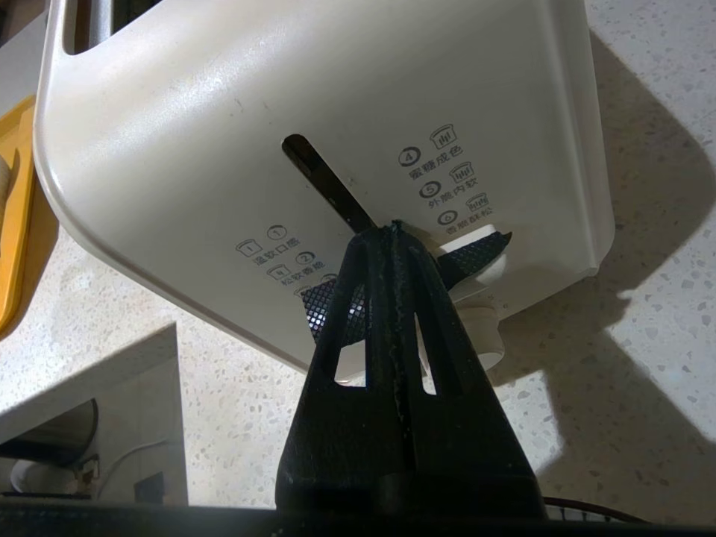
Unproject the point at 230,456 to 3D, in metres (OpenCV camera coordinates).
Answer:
(-0.063, 0.093, 0.236)

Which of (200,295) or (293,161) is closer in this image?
(293,161)

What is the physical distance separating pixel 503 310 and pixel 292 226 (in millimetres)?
99

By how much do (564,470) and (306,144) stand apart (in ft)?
0.497

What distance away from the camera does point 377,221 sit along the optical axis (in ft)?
0.389

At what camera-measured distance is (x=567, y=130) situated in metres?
0.109

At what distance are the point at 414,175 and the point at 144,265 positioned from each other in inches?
2.62

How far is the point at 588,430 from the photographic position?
178mm

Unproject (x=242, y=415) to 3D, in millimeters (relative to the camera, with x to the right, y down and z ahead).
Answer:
(-59, 74, 243)

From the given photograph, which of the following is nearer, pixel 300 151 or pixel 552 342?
pixel 300 151

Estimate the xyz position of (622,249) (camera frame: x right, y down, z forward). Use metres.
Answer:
(0.104, -0.008, 0.196)

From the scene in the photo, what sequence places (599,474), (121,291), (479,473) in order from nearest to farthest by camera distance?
(479,473)
(599,474)
(121,291)

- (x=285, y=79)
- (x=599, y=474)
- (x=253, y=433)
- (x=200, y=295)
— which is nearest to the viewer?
(x=285, y=79)

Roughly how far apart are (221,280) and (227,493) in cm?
15.2

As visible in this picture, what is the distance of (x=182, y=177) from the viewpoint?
0.098 m

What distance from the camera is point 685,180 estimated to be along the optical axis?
196 mm

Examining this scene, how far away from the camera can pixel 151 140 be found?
0.312ft

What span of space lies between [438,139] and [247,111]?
3.9cm

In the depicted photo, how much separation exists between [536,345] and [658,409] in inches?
1.77

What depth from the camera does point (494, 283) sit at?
6.29 inches

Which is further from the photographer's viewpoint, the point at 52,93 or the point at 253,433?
the point at 253,433

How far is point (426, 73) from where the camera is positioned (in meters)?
0.089

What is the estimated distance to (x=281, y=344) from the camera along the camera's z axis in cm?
15.8
